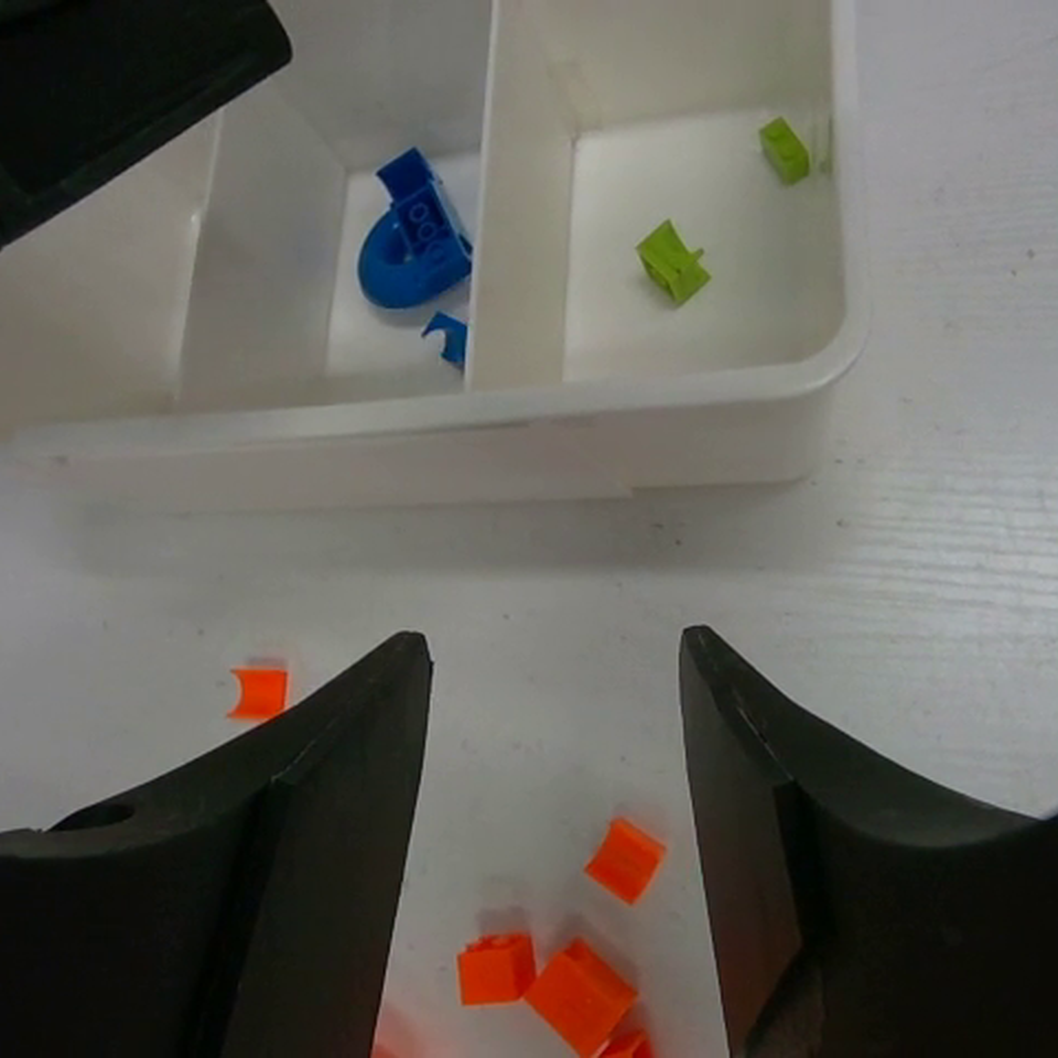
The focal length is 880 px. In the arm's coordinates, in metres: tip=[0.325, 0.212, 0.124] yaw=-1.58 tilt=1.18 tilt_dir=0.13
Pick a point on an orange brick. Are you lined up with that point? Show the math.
Orange brick: pixel (499, 964)
Spot straight below the gripper: (686, 700)
Offset right in the image ≈ -0.051 m
Offset up in the image ≈ -0.068 m
Image right, in the arm's axes = (cos(yaw), sin(yaw)) = (cos(-1.58), sin(-1.58)) = (-0.009, -1.000)
Image up, in the arm's axes = (-sin(yaw), cos(yaw)) = (1.000, -0.009)
Move = offset right × image right + offset up × image up = -0.051 × (-0.009, -1.000) + (-0.068) × (1.000, -0.009) = (-0.068, 0.052) m
Target = tip + move = (0.325, 0.212) + (-0.068, 0.052) = (0.257, 0.264) m
Distance to move = √((-0.068)² + 0.052²) = 0.086 m
Lined up (within 0.02 m)? 0.086 ≥ 0.02, so no
